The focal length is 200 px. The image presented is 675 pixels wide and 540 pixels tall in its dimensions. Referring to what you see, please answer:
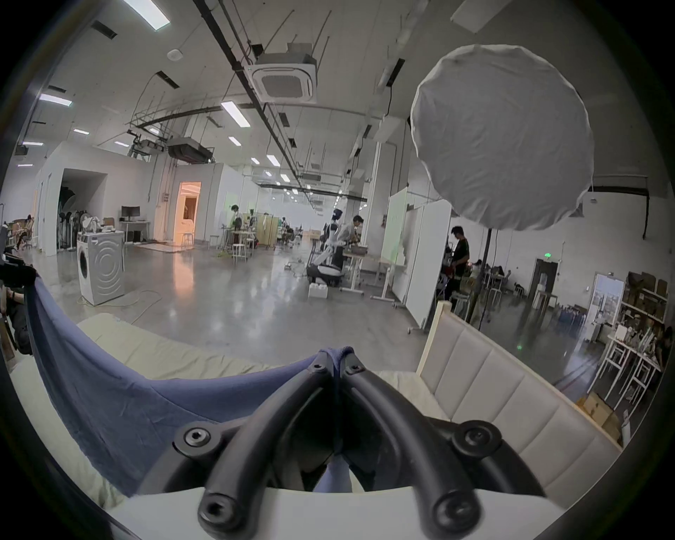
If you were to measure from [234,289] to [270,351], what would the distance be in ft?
5.84

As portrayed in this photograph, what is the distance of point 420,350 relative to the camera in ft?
6.62

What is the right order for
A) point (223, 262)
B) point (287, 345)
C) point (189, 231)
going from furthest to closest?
point (189, 231)
point (223, 262)
point (287, 345)

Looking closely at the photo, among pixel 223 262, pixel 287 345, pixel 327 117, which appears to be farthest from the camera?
pixel 327 117

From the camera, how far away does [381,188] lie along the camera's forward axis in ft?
17.77

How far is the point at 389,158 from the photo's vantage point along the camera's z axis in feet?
17.19

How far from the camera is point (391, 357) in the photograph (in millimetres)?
1849

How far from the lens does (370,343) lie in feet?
6.85

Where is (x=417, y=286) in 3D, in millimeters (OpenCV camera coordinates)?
(1217, 246, 2894)

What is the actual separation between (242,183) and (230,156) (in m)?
1.20

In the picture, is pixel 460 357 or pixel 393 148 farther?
pixel 393 148

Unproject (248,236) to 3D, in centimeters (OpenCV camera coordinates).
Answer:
(-292.0, -110.1, 602.0)

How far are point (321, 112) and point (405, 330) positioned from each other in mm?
6452

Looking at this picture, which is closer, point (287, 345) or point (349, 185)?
point (287, 345)

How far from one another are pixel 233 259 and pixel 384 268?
408.3 cm

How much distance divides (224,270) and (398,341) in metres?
3.78

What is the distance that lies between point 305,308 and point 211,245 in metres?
4.98

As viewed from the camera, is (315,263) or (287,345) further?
(315,263)

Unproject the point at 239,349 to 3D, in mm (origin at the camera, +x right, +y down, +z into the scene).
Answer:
(-887, 716, 1573)

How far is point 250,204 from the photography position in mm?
6709

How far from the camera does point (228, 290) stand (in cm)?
292.3

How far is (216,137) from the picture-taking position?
516.2 centimetres

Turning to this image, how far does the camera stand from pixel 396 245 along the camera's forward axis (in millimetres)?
3560
